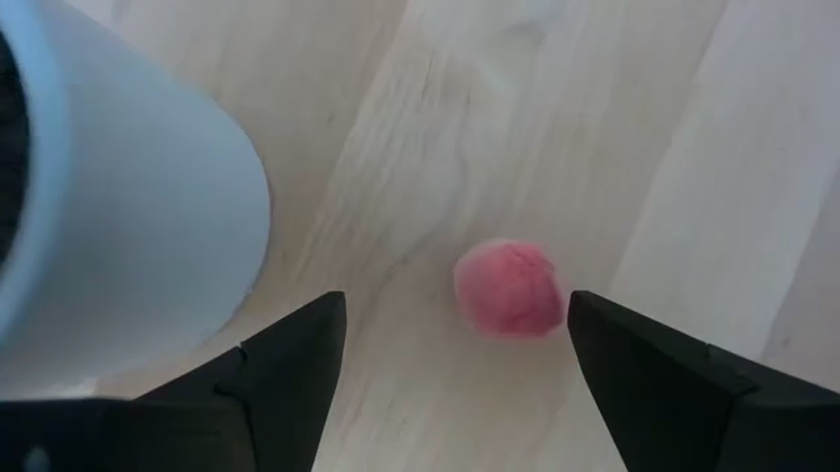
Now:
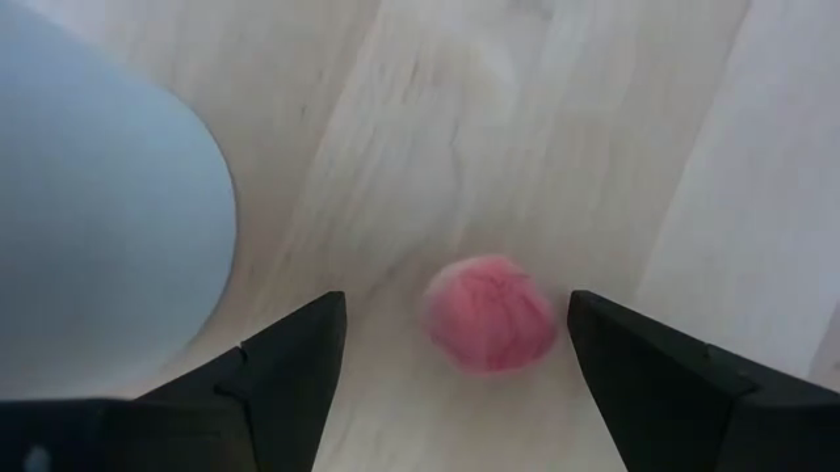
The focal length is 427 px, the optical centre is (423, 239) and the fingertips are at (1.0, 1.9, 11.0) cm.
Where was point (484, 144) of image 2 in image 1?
[486, 146]
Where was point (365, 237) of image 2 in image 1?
[383, 229]
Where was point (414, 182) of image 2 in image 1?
[426, 180]
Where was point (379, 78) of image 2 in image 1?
[396, 90]
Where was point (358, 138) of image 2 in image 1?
[377, 143]
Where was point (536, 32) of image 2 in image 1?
[529, 51]
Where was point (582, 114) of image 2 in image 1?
[568, 121]
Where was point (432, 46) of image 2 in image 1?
[441, 63]
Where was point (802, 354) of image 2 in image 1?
[756, 334]
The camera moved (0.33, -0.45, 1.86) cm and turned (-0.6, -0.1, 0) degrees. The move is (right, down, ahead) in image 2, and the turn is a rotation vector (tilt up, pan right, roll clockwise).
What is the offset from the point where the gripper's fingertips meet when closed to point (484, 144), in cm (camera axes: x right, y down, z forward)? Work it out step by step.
Same point in image 1: (486, 146)
Lens distortion: small
Corrected for the turn = (486, 146) rotated by (0.6, 0.1, 0) degrees = (487, 141)
Disparity in x = 487 − 484 = 3 px, too small to triangulate
Depth ≈ 11.4 cm
Right of the camera = (x − centre x) × depth ÷ focal length = (484 − 423) × 11.4 ÷ 427 = 1.6 cm
Down from the camera = (y − centre y) × depth ÷ focal length = (144 − 239) × 11.4 ÷ 427 = -2.5 cm
Offset = (right, down, depth) − fingertips = (1.6, -2.5, 11.4) − (1.0, 1.9, 11.0) = (0.6, -4.4, 0.4) cm
Would the fingertips close on that exact spot? no
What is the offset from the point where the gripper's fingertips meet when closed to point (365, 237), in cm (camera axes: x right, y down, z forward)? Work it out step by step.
Same point in image 1: (383, 229)
Lens distortion: small
Corrected for the turn = (383, 229) rotated by (0.6, 0.1, 0) degrees = (384, 225)
Disparity in x = 384 − 365 = 19 px
Pixels from centre = 384 − 423 = -39 px
Depth = (focal length × move right − pixels from centre × move ahead) ÷ disparity = (427 × 0.33 − (-39) × 1.86) ÷ 19 = (140.91 − (-72.54)) ÷ 19 = 213.45 ÷ 19 = 11.2 cm
Right of the camera = (x − centre x) × depth ÷ focal length = (365 − 423) × 11.2 ÷ 427 = -1.5 cm
Down from the camera = (y − centre y) × depth ÷ focal length = (237 − 239) × 11.2 ÷ 427 = -0.1 cm
Offset = (right, down, depth) − fingertips = (-1.5, -0.1, 11.2) − (1.0, 1.9, 11.0) = (-2.5, -2.0, 0.2) cm
Would the fingertips close on that exact spot? maybe
